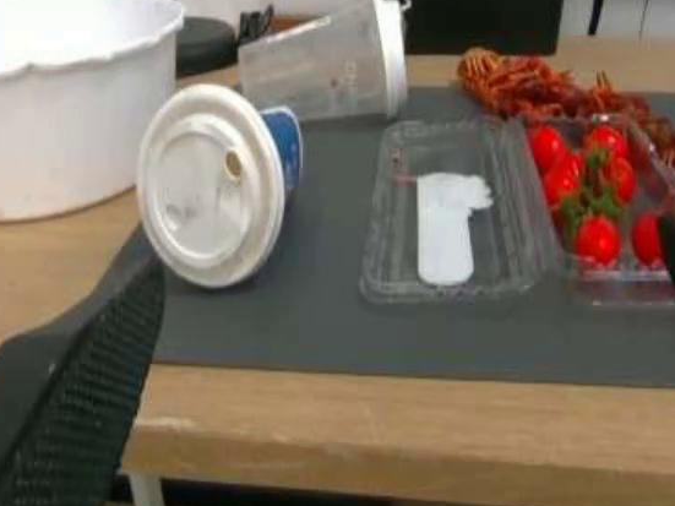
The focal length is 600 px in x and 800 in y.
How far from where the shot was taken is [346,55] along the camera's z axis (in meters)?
0.528

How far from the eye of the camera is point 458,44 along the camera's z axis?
75.1 cm

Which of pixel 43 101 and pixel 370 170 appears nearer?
pixel 43 101

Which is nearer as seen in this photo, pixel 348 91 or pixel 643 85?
pixel 348 91

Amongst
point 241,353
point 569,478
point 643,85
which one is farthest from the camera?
point 643,85

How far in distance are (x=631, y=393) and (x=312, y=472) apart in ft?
0.515

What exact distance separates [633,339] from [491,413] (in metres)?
0.098

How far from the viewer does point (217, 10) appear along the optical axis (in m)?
0.880

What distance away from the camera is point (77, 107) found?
0.410 meters

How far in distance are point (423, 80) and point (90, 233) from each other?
0.393 m

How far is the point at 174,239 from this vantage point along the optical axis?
35.3 centimetres

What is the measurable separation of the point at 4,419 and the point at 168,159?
10.88 inches

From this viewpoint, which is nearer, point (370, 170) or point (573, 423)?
point (573, 423)

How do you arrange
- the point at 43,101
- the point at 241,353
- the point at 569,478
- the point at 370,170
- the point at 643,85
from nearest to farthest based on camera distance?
the point at 569,478 → the point at 241,353 → the point at 43,101 → the point at 370,170 → the point at 643,85

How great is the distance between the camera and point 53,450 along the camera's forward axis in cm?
8.3

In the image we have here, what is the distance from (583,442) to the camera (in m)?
0.270

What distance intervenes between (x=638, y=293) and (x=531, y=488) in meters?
0.123

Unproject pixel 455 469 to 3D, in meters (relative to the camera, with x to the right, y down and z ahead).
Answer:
(0.052, 0.072, 0.269)

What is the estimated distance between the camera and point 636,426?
0.903ft

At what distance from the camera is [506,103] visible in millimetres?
555

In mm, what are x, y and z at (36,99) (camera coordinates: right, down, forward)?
(-198, -76, 395)

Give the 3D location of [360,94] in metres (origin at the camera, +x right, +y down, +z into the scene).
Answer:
(0.021, -0.108, 0.539)

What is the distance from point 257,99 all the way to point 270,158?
0.215 metres
